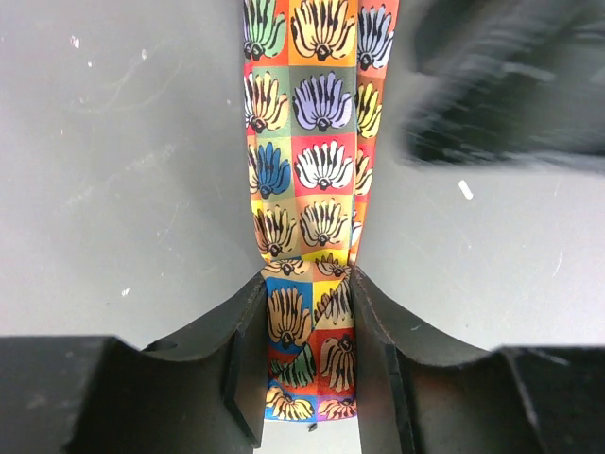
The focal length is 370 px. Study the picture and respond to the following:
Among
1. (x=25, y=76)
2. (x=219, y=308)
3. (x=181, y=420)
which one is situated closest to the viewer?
(x=181, y=420)

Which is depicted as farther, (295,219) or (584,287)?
(584,287)

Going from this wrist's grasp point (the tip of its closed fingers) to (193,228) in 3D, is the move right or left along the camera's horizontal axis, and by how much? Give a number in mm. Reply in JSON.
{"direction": "left", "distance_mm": 45}

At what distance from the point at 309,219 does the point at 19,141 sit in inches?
4.18

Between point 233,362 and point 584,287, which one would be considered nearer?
point 233,362

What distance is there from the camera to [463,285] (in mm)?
156

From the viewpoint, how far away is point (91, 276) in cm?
15.0

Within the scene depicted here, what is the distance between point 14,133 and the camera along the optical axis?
0.13 m

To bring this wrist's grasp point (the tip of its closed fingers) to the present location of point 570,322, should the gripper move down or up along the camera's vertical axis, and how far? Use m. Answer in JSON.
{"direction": "down", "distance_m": 0.023}

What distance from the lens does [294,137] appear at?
119 millimetres

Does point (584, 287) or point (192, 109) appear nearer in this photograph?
point (192, 109)

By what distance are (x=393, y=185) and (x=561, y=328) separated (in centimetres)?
10.7

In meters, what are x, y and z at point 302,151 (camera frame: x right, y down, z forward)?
(-0.001, -0.025, 0.121)

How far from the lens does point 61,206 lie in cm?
13.9

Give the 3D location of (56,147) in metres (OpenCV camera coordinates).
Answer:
(-0.089, -0.029, 0.130)

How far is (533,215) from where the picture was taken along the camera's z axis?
5.67 inches

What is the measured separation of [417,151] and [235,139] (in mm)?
65

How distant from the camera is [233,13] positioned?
115mm

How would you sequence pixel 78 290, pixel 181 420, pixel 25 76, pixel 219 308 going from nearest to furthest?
pixel 181 420 < pixel 219 308 < pixel 25 76 < pixel 78 290

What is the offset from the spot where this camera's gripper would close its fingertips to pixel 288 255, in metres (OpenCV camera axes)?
(-0.008, -0.009, -0.018)

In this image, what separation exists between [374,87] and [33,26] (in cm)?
11.0

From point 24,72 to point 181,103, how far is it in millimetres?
51

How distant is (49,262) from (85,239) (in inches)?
0.76

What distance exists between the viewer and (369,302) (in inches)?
4.07

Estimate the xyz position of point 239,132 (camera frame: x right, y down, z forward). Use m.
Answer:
(-0.024, -0.033, 0.130)

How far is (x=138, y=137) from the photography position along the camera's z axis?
0.13 m

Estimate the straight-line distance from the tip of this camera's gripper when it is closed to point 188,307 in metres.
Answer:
0.05
